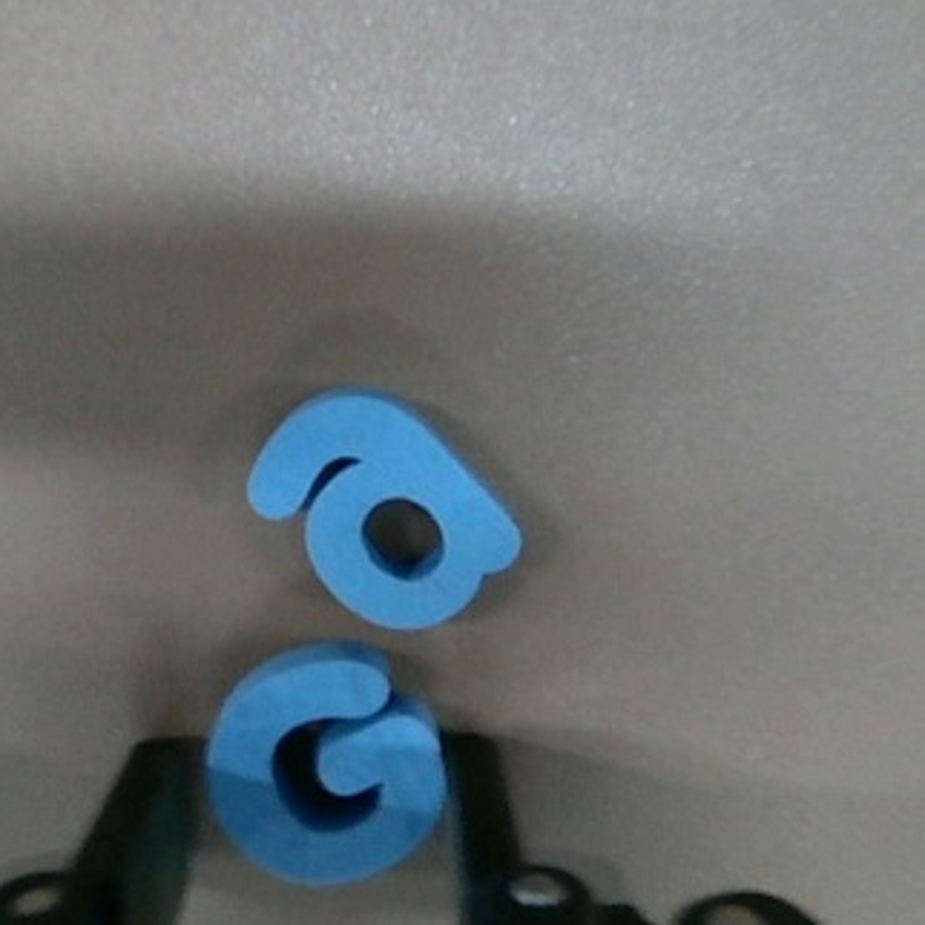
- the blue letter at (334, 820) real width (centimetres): 3.0
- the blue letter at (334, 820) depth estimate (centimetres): 15.1
